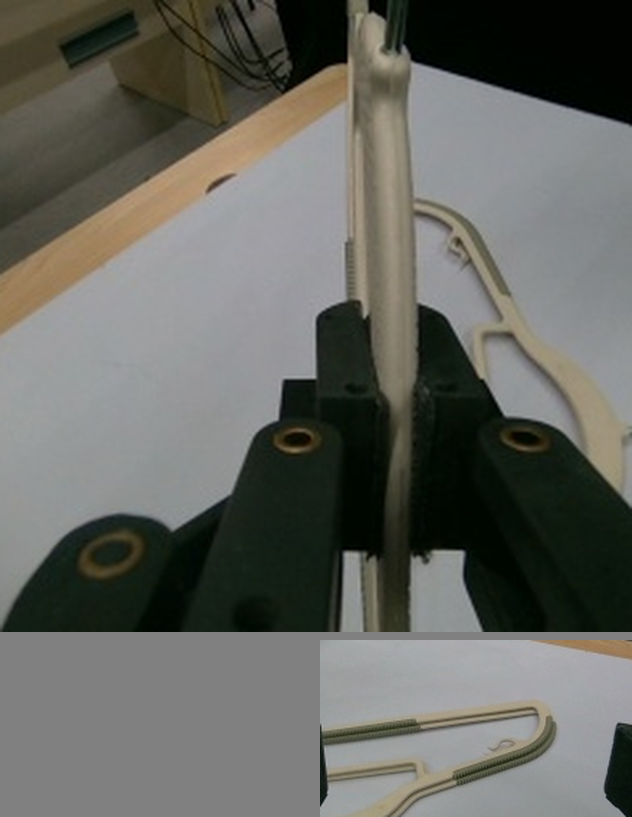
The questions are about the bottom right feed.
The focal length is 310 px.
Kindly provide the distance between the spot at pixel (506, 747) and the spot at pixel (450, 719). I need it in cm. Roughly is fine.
7 centimetres
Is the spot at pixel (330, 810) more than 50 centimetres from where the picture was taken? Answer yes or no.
no
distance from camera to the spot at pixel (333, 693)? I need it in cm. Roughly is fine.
36 centimetres
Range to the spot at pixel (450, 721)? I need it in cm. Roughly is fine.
32 centimetres
